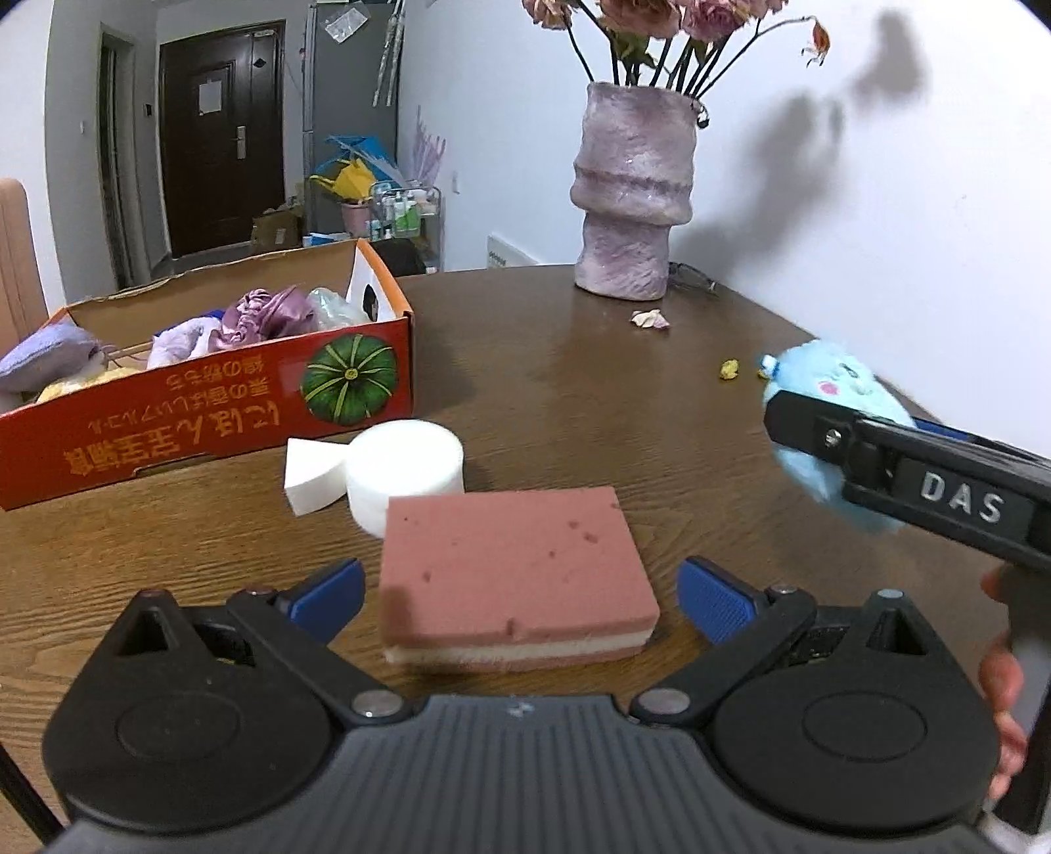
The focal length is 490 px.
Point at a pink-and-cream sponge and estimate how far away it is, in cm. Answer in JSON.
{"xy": [513, 579], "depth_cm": 17.5}
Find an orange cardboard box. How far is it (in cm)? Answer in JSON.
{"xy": [198, 401], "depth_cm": 23.5}
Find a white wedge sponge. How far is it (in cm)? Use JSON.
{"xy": [309, 470], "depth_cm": 23.2}
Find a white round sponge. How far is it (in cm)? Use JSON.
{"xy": [404, 464], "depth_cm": 22.5}
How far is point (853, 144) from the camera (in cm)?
38.8
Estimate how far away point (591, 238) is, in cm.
51.9
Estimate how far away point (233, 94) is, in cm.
294.5
